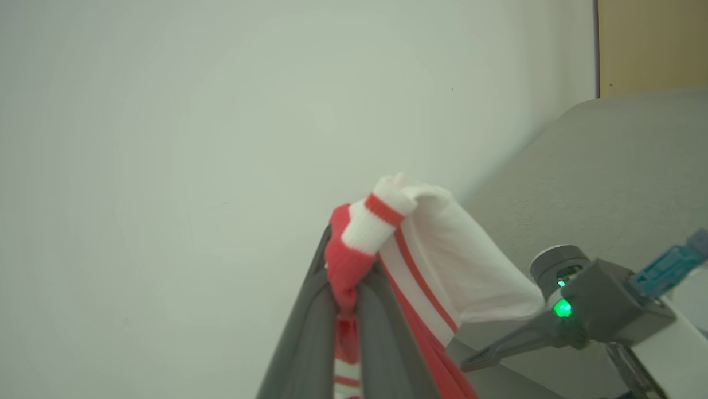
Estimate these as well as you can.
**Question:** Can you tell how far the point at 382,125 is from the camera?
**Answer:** Roughly 615 mm.

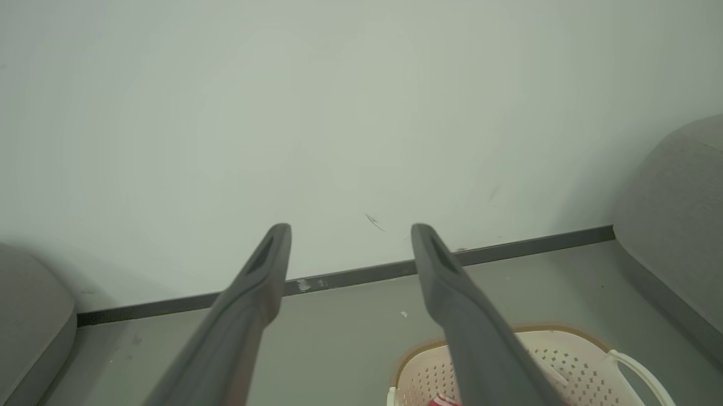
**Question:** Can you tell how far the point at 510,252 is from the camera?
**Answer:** Roughly 702 mm.

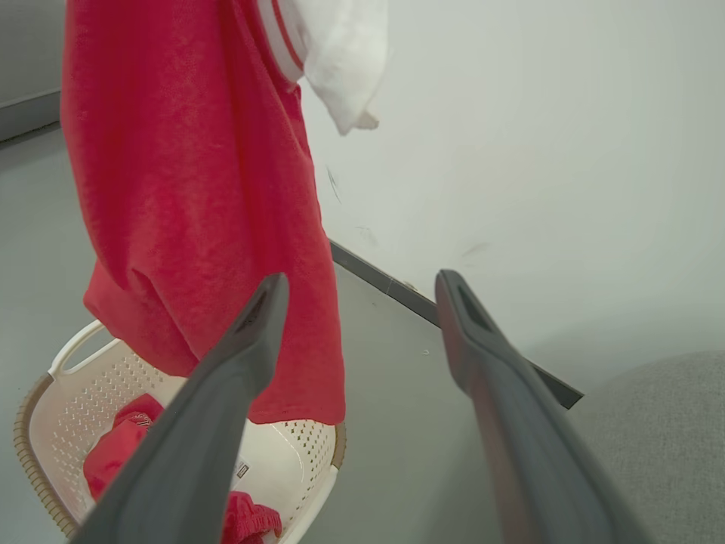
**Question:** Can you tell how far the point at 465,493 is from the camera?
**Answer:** Roughly 492 mm.

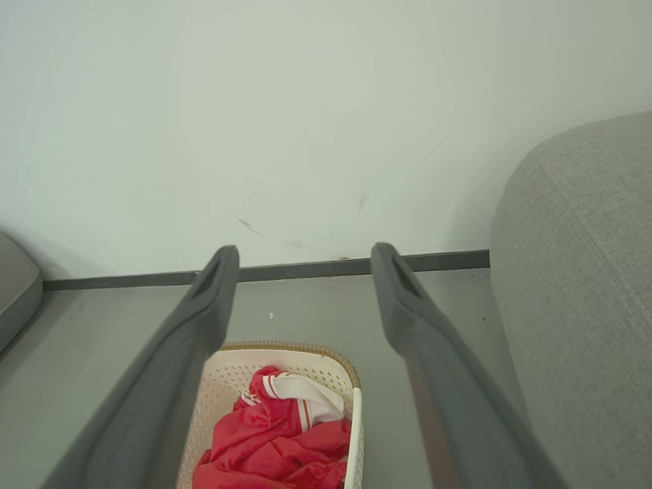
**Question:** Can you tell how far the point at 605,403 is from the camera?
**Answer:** Roughly 227 mm.

